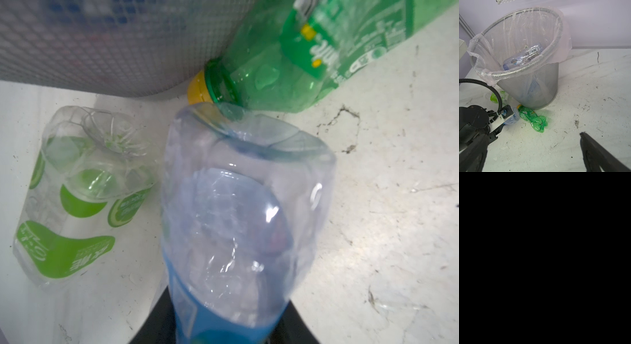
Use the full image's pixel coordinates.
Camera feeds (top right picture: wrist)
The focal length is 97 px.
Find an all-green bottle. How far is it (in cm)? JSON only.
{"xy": [532, 118], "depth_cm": 36.8}
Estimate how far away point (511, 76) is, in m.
0.194
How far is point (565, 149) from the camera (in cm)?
33.3
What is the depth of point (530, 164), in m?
0.339
